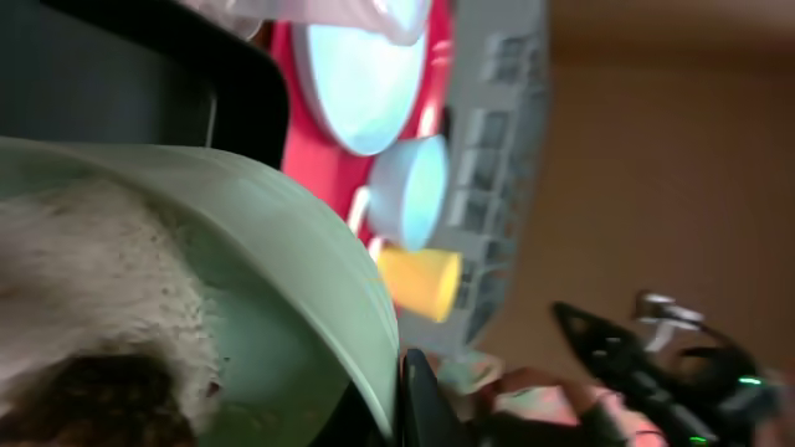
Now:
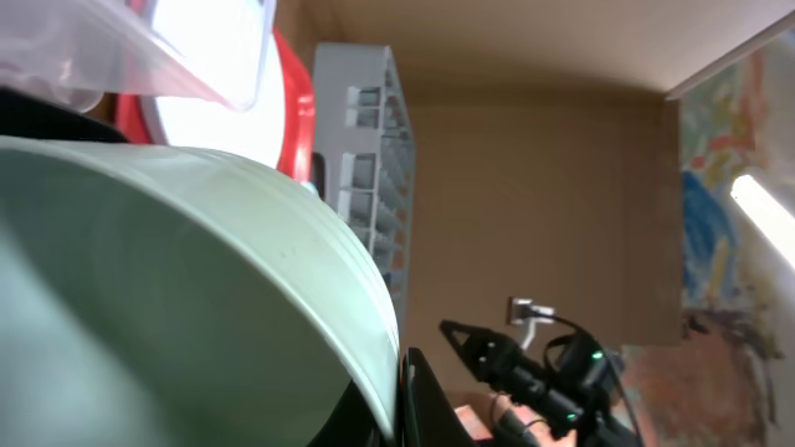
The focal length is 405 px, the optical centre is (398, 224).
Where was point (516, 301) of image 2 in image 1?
[648, 297]
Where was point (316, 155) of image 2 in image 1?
[446, 109]
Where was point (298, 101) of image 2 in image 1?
[435, 48]
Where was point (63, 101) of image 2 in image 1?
[229, 27]
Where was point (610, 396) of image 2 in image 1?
[758, 430]
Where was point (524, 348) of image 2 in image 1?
[651, 351]
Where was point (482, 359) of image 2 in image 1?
[599, 353]
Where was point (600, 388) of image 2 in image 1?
[746, 417]
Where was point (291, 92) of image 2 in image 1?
[430, 37]
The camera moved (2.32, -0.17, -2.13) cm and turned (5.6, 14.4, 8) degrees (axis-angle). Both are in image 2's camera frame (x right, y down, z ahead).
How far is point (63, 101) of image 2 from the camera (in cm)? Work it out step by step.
Same point in image 1: (229, 27)
Lens distortion: small
Without the rotation = (229, 27) rotated by (-5.6, -14.4, -8) degrees = (75, 82)
Parallax in y = 82 - 101 = -19 px
Pixels from centre = 82 - 224 = -142 px
Depth = (focal length · move down - pixels from centre · move ahead) / parallax = (405 · (-0.17) - (-142) · (-2.13)) / (-19) = (-68.85 - 302.46) / (-19) = -371.31 / (-19) = 19.5 cm
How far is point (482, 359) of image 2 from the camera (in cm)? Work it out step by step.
Same point in image 1: (599, 353)
Lens distortion: small
Without the rotation = (599, 353) rotated by (-5.6, -14.4, -8) degrees = (506, 363)
Parallax in x = 506 - 482 = 24 px
Pixels from centre = 506 - 398 = 108 px
Depth = (focal length · move right - pixels from centre · move ahead) / parallax = (405 · 2.32 - 108 · (-2.13)) / 24 = (939.6 - (-230.04)) / 24 = 1169.64 / 24 = 48.7 cm
